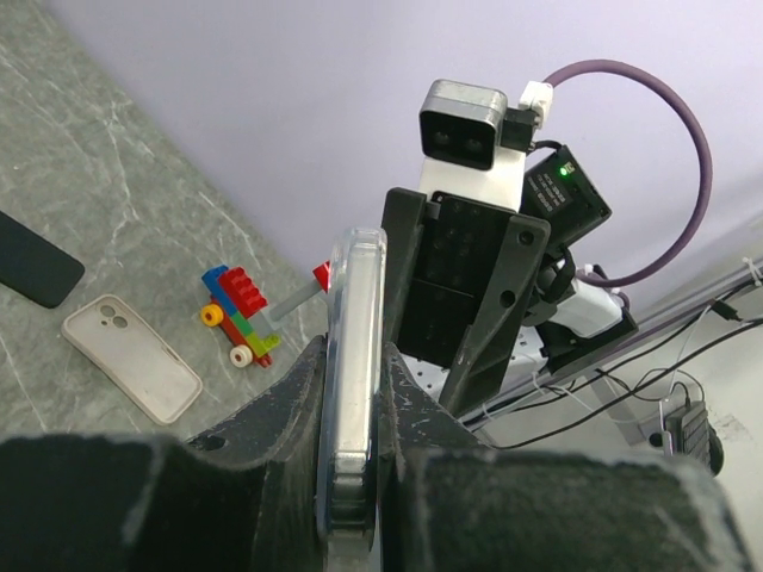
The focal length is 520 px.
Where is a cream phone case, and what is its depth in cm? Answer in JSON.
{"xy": [105, 328], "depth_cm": 55.3}
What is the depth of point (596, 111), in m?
0.730
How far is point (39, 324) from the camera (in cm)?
50.5
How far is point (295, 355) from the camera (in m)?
0.756
